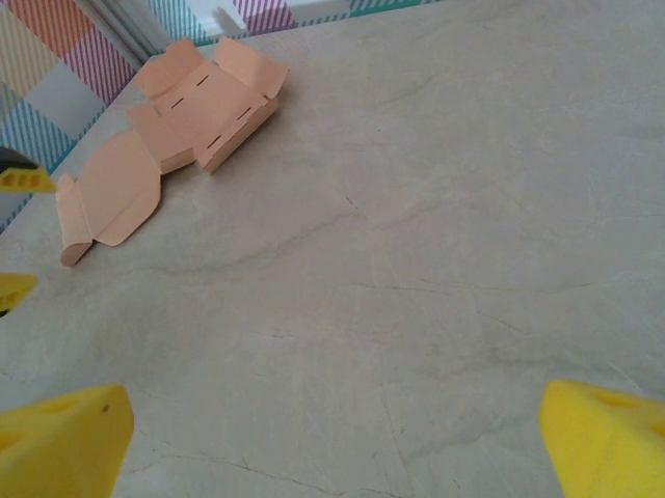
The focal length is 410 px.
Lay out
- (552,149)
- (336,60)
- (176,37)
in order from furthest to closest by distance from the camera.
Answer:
(176,37)
(336,60)
(552,149)

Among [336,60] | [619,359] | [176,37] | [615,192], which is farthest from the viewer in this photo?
[176,37]

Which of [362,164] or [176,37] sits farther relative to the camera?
[176,37]

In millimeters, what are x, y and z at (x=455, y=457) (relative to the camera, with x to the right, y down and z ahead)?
(61, 99, 195)

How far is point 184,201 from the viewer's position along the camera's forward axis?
0.410 meters

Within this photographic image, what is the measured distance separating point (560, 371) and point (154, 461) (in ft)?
0.812

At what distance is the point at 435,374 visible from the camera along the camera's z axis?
0.219m

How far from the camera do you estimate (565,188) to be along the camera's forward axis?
9.65 inches

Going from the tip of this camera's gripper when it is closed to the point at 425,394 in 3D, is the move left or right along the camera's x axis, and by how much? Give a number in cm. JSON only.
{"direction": "right", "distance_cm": 5.0}

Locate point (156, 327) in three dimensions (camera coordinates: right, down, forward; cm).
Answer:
(-13.9, 6.2, 32.9)

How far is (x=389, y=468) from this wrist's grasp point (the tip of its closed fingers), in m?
0.137

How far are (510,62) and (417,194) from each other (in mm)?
141

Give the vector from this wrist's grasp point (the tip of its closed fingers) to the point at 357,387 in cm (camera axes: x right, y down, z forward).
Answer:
(1.6, 4.3, 14.0)

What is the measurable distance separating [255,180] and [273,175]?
2.1cm

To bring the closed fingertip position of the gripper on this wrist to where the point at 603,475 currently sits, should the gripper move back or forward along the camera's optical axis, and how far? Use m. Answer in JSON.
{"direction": "back", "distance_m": 0.020}

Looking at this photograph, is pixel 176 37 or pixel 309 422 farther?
pixel 176 37

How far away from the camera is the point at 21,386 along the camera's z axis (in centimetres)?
36.1

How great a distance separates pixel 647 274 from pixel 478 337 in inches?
3.46

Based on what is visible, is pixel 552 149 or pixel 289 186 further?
pixel 289 186

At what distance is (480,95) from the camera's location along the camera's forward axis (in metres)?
0.317

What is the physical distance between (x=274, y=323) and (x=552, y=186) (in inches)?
7.84

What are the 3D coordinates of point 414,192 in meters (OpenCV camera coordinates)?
(0.062, -0.042, 0.292)

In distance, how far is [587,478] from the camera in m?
0.078

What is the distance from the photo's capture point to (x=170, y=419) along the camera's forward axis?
0.902ft

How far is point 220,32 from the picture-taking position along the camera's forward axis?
0.616 meters

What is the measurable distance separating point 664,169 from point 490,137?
10.2cm

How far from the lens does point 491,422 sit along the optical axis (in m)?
0.196
